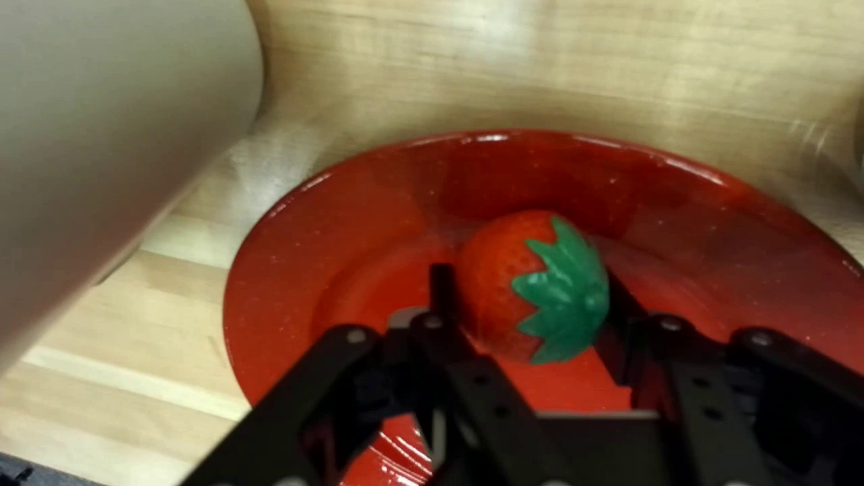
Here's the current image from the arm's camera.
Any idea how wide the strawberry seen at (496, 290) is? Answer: 0.041 meters
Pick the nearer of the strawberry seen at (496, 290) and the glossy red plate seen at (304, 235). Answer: The strawberry
